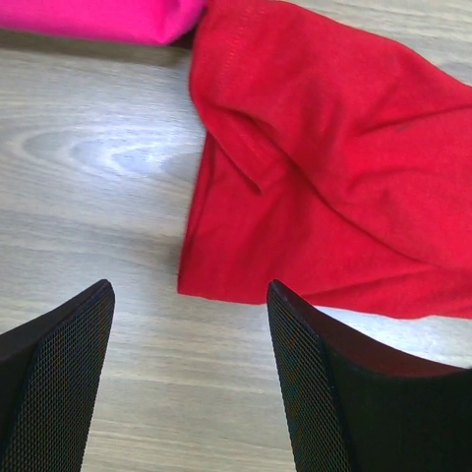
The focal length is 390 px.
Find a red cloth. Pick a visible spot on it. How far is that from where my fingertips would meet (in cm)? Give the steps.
Where the fingertips would meet: pixel (187, 289), depth ≈ 14.9 cm
Red cloth: pixel (357, 177), depth ≈ 20.3 cm
Forward = object depth − fingertip depth = 20.3 − 14.9 = 5.4 cm
Right of the fingertips ≈ 8.8 cm
Down from the fingertips ≈ -5.2 cm
Total distance = √(forward² + right² + down²) = √(5.4² + 8.8² + (-5.2)²) = 11.6 cm
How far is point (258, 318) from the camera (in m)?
0.23
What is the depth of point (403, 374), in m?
0.06
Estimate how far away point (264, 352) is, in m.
0.24
